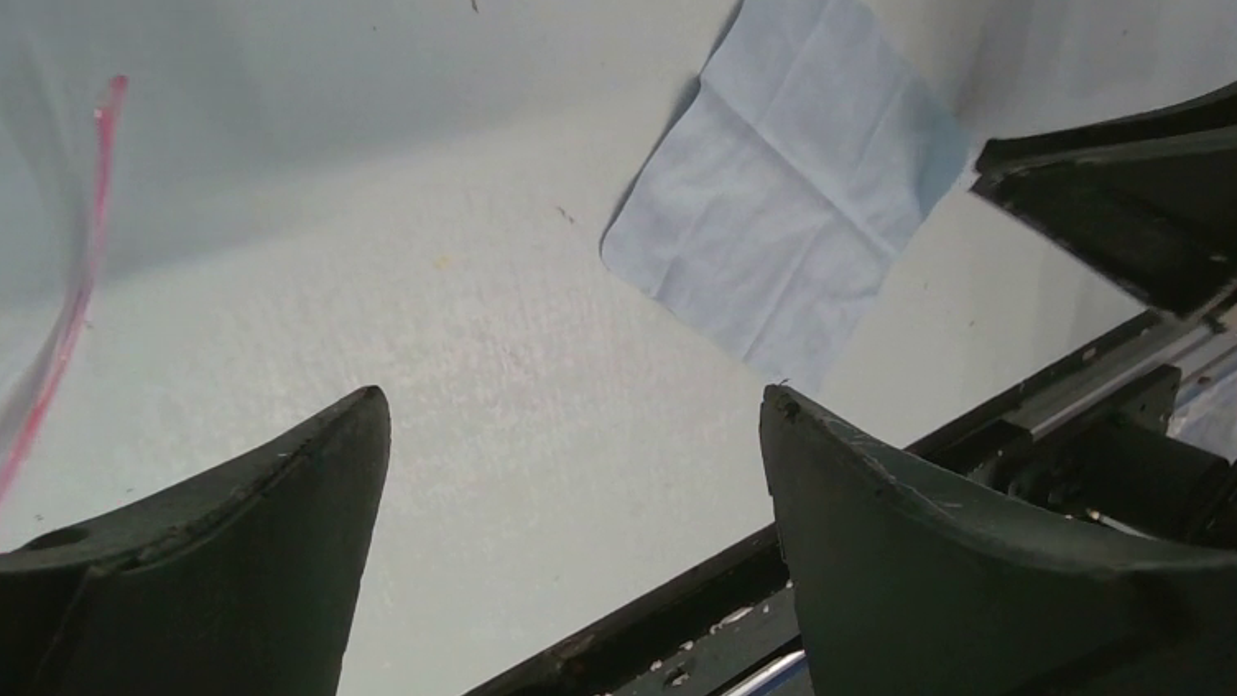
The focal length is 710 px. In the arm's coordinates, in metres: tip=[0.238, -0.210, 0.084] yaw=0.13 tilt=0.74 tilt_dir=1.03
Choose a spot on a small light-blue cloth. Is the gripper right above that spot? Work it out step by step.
Small light-blue cloth: pixel (806, 162)
Spot straight below the gripper: (446, 304)
Offset right in the image ≈ 0.146 m
Offset up in the image ≈ 0.033 m
Image right, in the arm's axes = (cos(yaw), sin(yaw)) = (cos(0.13), sin(0.13)) = (0.992, 0.130)
Image up, in the arm's axes = (-sin(yaw), cos(yaw)) = (-0.130, 0.992)
Move = offset right * image right + offset up * image up = 0.146 * (0.992, 0.130) + 0.033 * (-0.130, 0.992) = (0.141, 0.052) m
Target = tip + move = (0.238, -0.210) + (0.141, 0.052) = (0.379, -0.158) m
Length of the move = sqrt(0.141^2 + 0.052^2) = 0.150 m
Lined up (within 0.02 m)? 0.150 >= 0.02, so no
